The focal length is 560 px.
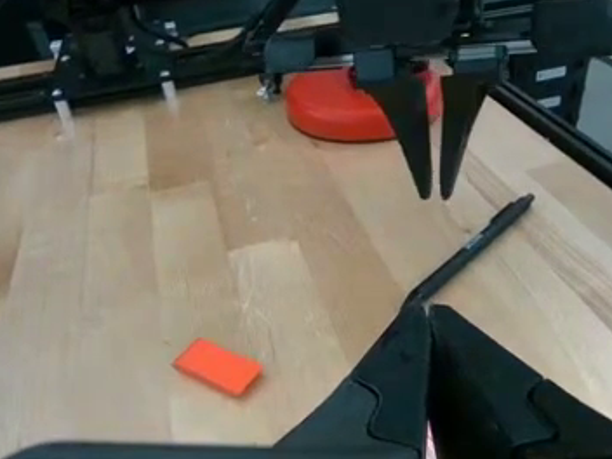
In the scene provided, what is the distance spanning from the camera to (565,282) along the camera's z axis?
1.079 feet

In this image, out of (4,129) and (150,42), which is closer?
(4,129)

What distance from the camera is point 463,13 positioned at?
0.278 meters

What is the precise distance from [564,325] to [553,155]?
0.195 meters

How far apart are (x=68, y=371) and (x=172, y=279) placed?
0.083 m

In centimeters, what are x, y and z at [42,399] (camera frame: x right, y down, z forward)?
(-13.7, 8.9, 30.7)

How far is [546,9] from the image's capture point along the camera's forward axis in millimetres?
257

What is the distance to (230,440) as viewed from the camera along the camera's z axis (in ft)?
0.891

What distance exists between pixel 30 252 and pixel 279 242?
0.176 m

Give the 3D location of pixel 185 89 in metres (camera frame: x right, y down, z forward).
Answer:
(-0.129, -0.151, 0.628)

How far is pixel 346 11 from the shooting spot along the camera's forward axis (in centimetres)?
24.5

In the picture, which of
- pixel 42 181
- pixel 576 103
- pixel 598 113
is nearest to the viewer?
pixel 42 181

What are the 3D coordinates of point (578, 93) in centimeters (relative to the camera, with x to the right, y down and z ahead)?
(37.3, -18.8, 74.1)

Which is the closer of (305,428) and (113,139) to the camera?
(305,428)

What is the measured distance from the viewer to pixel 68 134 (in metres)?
0.566

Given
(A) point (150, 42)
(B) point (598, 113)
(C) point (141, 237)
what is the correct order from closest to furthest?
(C) point (141, 237) < (A) point (150, 42) < (B) point (598, 113)

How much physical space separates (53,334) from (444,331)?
1.018 ft

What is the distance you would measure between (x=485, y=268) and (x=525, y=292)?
0.031 metres

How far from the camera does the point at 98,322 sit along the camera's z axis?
0.350 m

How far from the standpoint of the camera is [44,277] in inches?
15.38

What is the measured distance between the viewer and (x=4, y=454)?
0.933ft

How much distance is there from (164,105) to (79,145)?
0.325 feet

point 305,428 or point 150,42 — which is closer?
point 305,428
